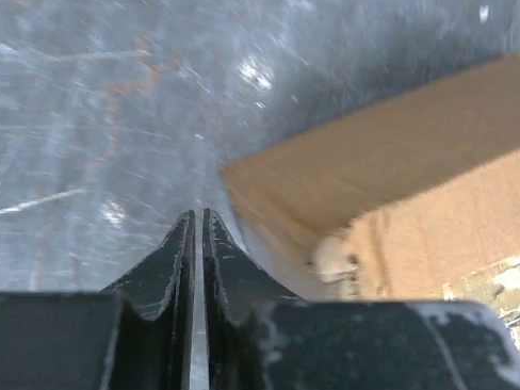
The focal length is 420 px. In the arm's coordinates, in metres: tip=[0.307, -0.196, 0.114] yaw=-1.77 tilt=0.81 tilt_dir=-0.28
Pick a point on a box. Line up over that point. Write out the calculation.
Box: pixel (418, 183)
Going straight down, the gripper lands at: (187, 187)
Error right in the picture ≈ 0.067 m
Error up in the picture ≈ 0.015 m
Picture right, in the arm's axes = (cos(yaw), sin(yaw)) = (cos(-1.77), sin(-1.77)) = (-0.198, -0.980)
Picture up, in the arm's axes = (-sin(yaw), cos(yaw)) = (0.980, -0.198)
Move = error right · picture right + error up · picture up = 0.067 · (-0.198, -0.980) + 0.015 · (0.980, -0.198) = (0.001, -0.069) m
Goal = tip + move = (0.307, -0.196) + (0.001, -0.069) = (0.308, -0.265) m
Length of the move = √(0.001² + (-0.069)²) = 0.069 m
Lined up already (within 0.02 m)? 0.069 ≥ 0.02, so no
